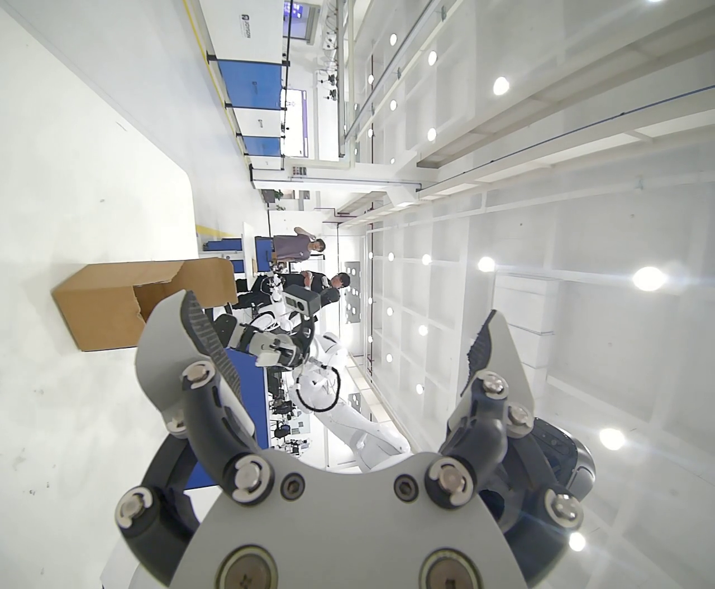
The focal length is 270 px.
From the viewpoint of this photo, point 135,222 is 44.3 centimetres away.
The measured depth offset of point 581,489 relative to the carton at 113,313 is 19.5 centimetres.
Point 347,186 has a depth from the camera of 597.2 centimetres.
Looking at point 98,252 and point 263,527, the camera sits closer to point 263,527.
